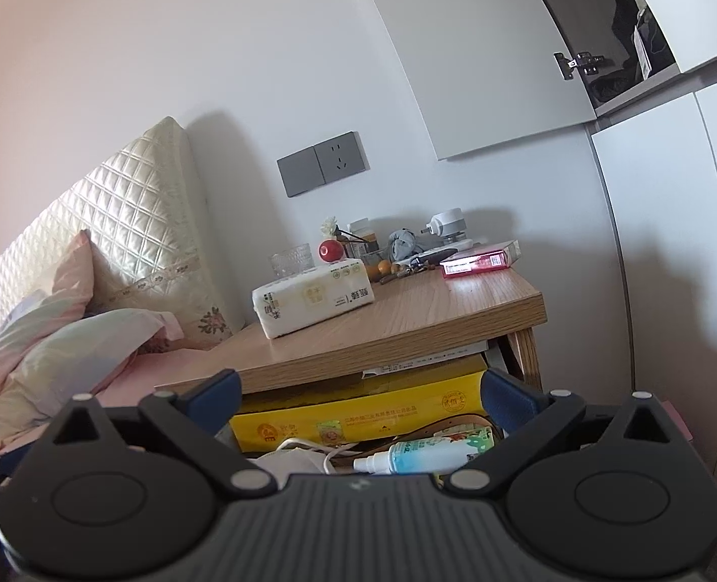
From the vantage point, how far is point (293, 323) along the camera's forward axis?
0.424 m

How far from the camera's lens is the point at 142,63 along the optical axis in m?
0.757

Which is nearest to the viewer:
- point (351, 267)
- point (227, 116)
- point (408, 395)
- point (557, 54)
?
point (408, 395)

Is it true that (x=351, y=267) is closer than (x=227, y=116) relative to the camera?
Yes

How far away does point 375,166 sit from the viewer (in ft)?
2.367

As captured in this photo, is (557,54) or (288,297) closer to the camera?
(288,297)

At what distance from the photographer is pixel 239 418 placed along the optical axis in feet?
1.221

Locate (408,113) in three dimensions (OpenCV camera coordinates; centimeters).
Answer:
(10.1, -35.6, 68.6)

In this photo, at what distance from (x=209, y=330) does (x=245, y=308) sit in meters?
0.122

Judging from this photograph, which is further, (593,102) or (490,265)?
(593,102)

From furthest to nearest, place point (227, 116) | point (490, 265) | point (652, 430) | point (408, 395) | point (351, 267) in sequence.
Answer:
point (227, 116) → point (351, 267) → point (490, 265) → point (408, 395) → point (652, 430)

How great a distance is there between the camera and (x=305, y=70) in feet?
2.299

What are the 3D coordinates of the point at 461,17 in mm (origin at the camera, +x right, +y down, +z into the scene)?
(210, -556, 591)

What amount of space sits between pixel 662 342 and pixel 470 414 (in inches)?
20.32

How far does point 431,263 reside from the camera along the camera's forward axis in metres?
0.571

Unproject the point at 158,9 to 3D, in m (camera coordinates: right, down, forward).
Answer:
(-0.566, -0.787, 0.716)

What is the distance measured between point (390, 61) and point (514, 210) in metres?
0.399

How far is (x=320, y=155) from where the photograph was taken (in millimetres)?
735

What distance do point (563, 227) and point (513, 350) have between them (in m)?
0.483

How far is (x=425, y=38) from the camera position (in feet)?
2.034

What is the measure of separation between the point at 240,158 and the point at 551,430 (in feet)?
2.712

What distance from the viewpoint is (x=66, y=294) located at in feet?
2.083

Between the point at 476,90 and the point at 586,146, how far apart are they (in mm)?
258
